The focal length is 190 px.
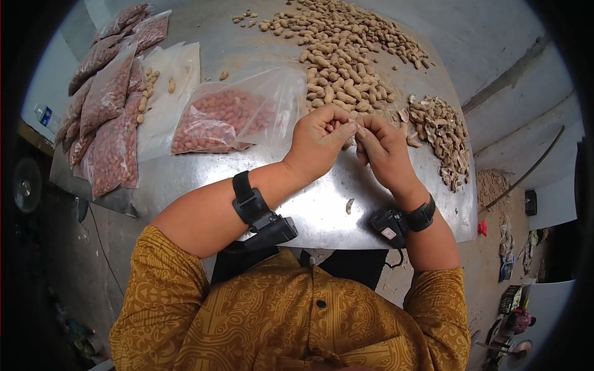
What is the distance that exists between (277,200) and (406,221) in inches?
7.51

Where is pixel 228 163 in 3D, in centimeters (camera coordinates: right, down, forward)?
(-11.7, -3.4, 28.9)

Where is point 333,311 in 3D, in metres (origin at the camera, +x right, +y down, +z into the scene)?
(0.042, 0.160, 0.199)

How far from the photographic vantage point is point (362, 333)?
0.162m

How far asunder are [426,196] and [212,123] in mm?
341

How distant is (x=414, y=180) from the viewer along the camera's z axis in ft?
0.734

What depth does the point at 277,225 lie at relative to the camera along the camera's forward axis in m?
0.232

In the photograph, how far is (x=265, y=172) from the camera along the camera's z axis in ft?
0.729

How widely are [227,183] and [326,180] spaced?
0.154m

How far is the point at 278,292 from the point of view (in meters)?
0.202

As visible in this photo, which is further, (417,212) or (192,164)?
(192,164)

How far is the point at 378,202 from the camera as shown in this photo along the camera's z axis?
0.989 ft

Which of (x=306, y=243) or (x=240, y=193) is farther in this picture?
(x=306, y=243)

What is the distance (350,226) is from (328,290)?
4.27 inches

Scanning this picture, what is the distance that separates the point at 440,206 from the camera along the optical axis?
322mm

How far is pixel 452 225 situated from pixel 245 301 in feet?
1.422

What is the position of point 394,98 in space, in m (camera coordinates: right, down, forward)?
(0.201, -0.187, 0.341)

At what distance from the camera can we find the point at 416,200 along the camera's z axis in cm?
22.1

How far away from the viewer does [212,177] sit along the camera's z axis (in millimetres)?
281

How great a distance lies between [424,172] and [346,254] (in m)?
0.309
